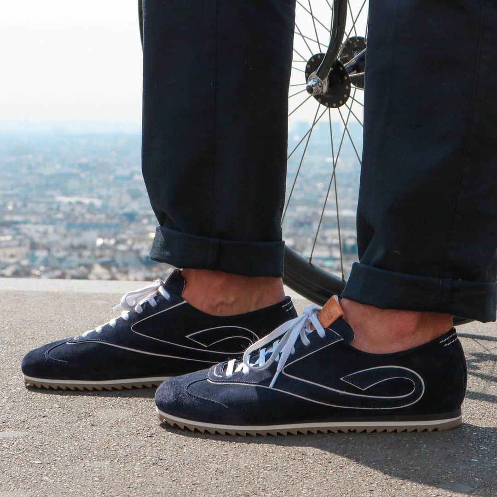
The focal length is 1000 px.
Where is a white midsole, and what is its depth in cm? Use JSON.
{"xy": [308, 424], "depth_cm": 93.2}
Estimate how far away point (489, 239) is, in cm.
90.5
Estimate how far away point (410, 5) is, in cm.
87.8
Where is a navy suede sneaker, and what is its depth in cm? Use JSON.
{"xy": [319, 384], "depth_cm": 93.2}
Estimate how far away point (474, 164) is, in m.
0.883
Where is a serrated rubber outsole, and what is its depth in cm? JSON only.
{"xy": [310, 428], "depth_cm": 93.2}
